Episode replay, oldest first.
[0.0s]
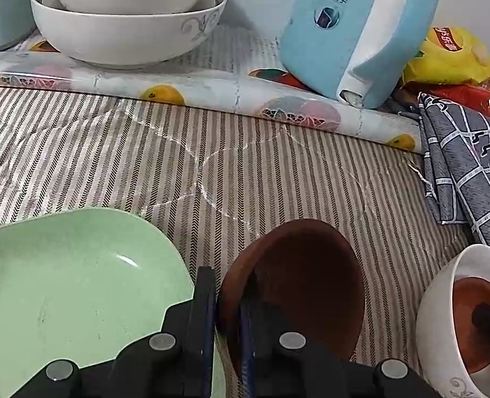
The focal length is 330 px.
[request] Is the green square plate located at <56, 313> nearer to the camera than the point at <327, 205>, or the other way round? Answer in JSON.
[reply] {"result": "green square plate located at <56, 313>"}
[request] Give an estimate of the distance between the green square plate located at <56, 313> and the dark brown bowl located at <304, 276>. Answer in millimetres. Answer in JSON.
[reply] {"result_mm": 131}
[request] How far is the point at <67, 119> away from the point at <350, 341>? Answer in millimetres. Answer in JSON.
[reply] {"result_mm": 258}
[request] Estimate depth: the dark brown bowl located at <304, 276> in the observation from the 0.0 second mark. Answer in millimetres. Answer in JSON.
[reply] {"result_mm": 133}
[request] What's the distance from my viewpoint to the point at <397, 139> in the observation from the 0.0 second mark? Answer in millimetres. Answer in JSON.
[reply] {"result_mm": 319}
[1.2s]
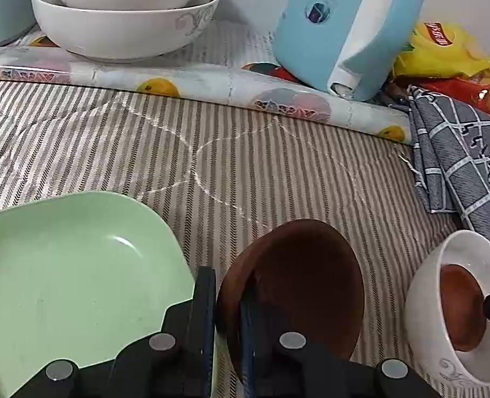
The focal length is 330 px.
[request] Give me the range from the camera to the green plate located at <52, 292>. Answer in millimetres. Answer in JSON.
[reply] {"result_mm": 159}
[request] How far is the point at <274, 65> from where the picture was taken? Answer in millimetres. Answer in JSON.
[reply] {"result_mm": 369}
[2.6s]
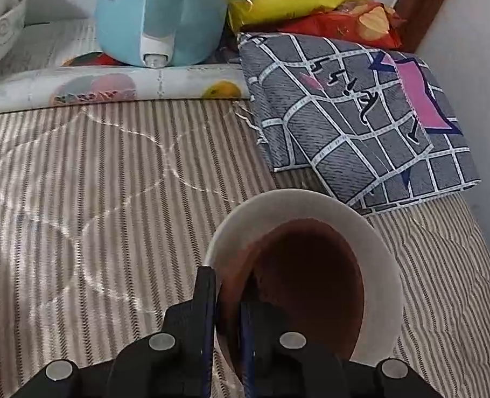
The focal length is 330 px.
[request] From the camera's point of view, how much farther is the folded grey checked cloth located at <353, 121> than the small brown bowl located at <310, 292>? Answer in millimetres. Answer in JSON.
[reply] {"result_mm": 154}
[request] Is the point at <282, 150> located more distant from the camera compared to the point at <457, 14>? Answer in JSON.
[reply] {"result": false}
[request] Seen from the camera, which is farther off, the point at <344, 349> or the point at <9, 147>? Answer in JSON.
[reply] {"result": "point at <9, 147>"}
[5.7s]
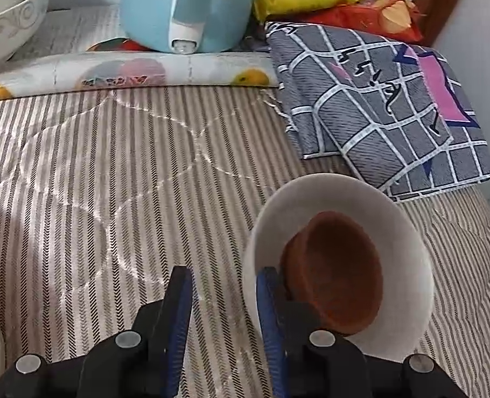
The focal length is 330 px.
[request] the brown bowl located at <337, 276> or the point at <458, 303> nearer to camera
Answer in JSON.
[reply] {"result": "brown bowl located at <337, 276>"}
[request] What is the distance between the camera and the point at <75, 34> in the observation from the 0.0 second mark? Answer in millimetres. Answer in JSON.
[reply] {"result_mm": 214}
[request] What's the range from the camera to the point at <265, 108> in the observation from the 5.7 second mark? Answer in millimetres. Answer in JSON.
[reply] {"result_mm": 312}
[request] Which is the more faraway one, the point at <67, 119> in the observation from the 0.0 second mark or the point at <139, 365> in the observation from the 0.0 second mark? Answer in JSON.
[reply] {"result": "point at <67, 119> in the observation from the 0.0 second mark"}
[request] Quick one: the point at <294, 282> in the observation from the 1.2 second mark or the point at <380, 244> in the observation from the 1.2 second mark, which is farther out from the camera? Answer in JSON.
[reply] {"result": "point at <380, 244> in the observation from the 1.2 second mark"}
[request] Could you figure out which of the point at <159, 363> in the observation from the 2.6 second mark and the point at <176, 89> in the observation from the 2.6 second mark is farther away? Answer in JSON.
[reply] {"result": "point at <176, 89> in the observation from the 2.6 second mark"}
